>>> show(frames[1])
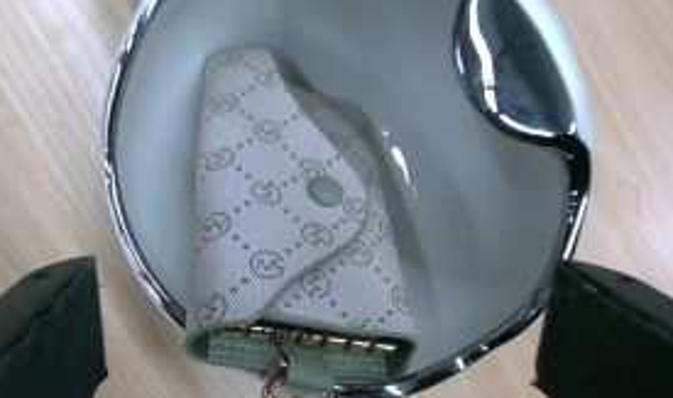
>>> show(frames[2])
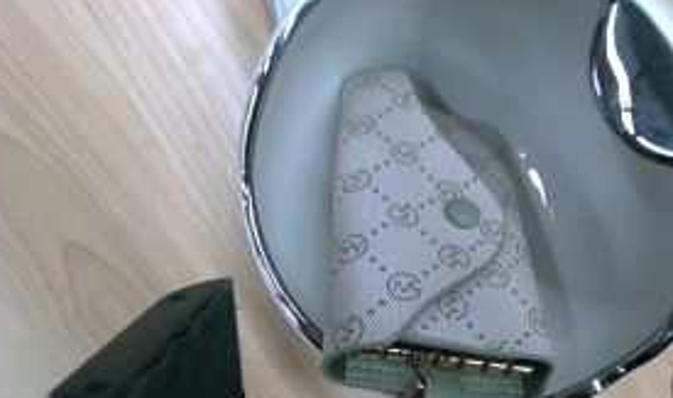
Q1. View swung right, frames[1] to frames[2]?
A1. No

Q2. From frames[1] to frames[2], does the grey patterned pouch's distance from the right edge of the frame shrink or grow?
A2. Shrink

